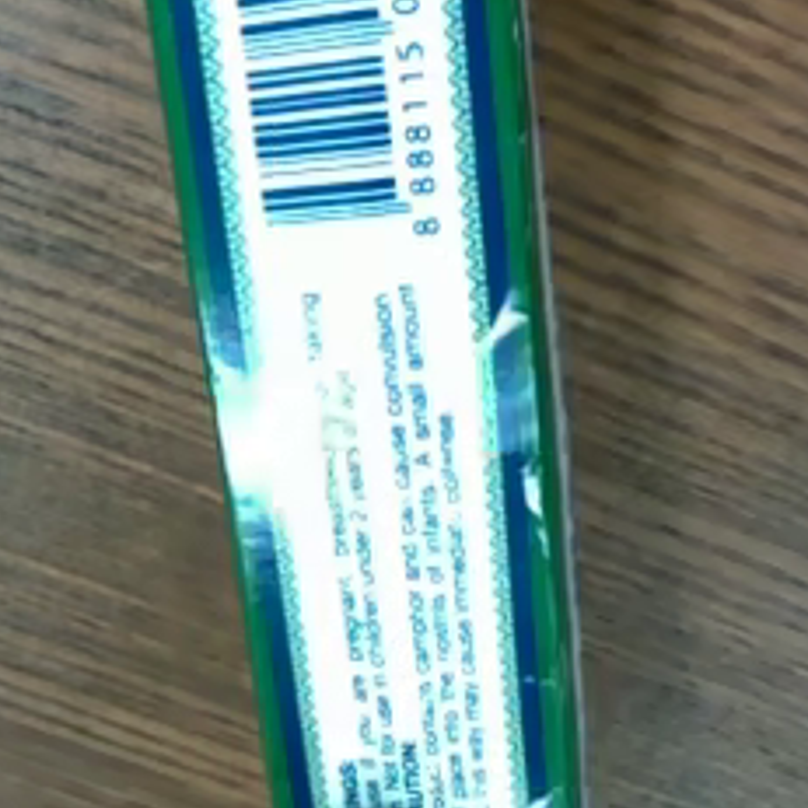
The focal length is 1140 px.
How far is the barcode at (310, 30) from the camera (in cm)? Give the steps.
Actual size ≈ 1.0 cm
Opposite edges: (239, 37), (385, 23)
Size in pixels = √((385 - 239)² + (37 - 23)²) = 147 px
Distance from the camera = focal length · actual size / size in pixels = 1140 · 1.0 / 147 = 7.8 cm
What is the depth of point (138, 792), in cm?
12.9
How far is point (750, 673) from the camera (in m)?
0.122
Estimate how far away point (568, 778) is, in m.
0.093
